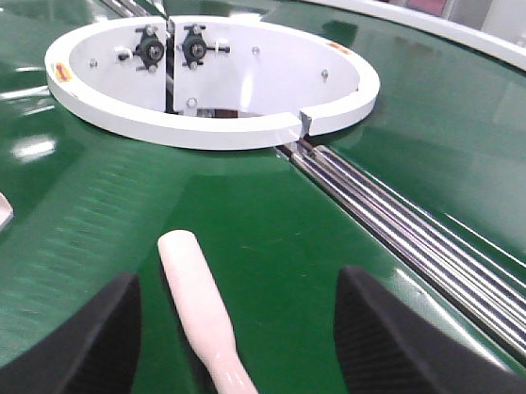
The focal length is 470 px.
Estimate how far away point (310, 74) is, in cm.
112.2
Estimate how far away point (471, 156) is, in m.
0.78
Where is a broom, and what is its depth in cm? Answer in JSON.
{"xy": [203, 306], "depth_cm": 38.5}
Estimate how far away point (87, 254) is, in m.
0.50
